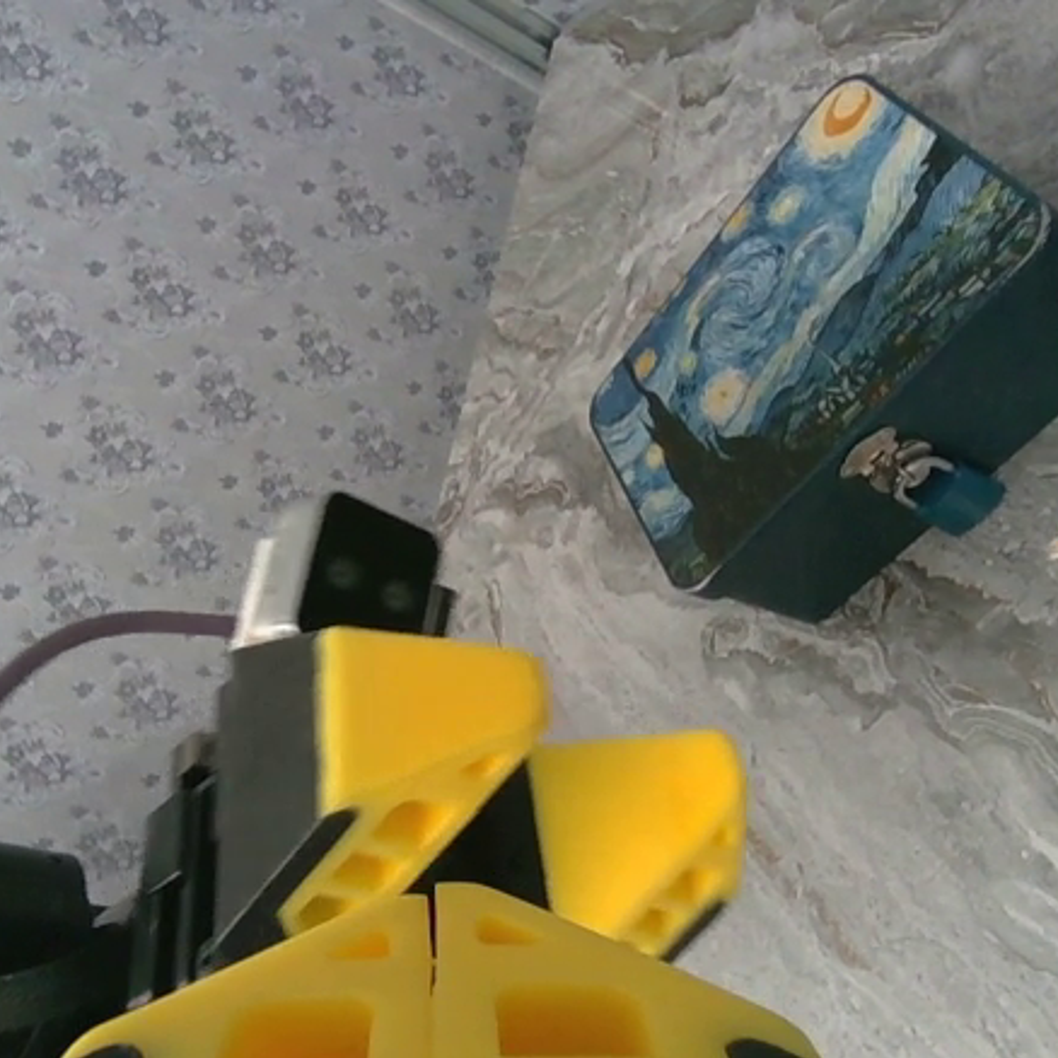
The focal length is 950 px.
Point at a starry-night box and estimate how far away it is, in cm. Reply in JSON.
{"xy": [892, 312], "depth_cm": 31.4}
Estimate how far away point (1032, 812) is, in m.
0.312
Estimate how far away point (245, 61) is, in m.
0.688
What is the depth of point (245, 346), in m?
0.710
